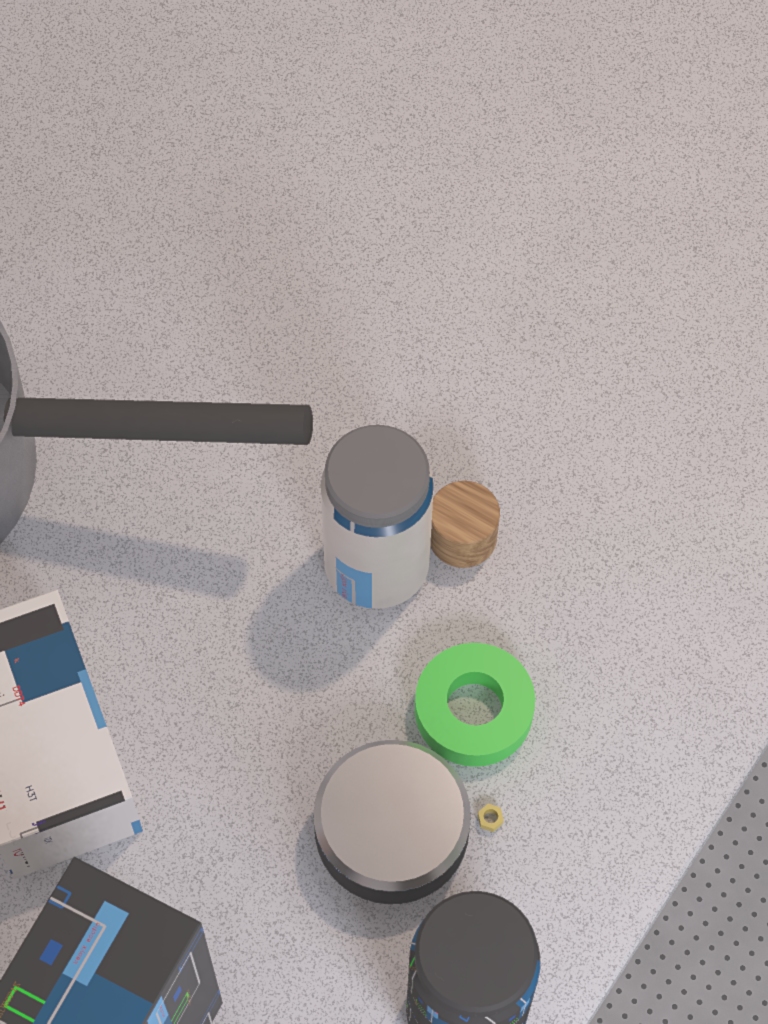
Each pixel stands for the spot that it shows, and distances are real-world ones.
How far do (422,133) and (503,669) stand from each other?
380 mm

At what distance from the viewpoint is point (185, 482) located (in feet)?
4.30

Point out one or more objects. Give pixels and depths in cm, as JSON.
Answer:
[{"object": "cylinder", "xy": [464, 524], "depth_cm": 126.0}]

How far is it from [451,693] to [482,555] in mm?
84

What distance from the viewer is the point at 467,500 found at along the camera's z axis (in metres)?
1.27

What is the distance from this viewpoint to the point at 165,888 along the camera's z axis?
3.945 ft

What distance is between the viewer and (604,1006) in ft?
6.62

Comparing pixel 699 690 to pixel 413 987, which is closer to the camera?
pixel 413 987

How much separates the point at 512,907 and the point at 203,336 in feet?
1.48

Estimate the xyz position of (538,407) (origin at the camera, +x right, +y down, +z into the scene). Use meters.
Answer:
(0.093, -0.063, 1.332)

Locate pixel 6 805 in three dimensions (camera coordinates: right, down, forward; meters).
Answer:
(-0.199, 0.154, 1.159)

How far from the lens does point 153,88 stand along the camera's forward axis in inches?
56.40

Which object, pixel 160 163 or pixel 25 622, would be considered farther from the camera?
pixel 160 163

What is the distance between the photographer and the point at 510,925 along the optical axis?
1.06 metres

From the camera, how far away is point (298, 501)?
130.4cm

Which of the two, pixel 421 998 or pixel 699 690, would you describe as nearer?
pixel 421 998

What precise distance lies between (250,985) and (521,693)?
0.718 ft

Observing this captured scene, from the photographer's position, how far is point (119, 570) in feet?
4.21
